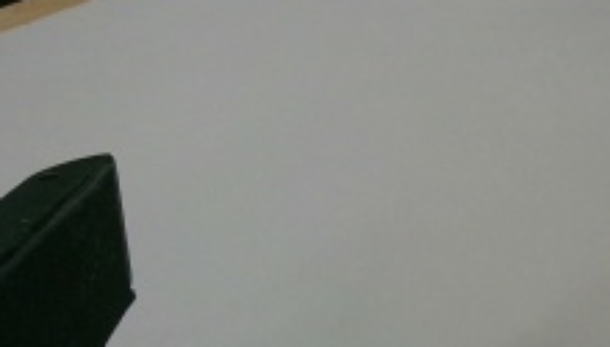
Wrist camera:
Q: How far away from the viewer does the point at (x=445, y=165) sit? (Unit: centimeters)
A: It's 26 centimeters away.
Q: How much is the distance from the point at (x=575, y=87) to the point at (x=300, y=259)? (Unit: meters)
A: The distance is about 0.16 meters.
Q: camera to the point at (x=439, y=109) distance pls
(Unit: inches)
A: Looks like 12 inches.
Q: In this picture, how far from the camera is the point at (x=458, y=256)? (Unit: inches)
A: 9 inches, roughly.
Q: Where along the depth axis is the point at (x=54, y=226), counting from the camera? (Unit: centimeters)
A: I'd estimate 8 centimeters.
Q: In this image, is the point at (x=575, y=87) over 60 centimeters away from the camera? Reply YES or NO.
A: NO
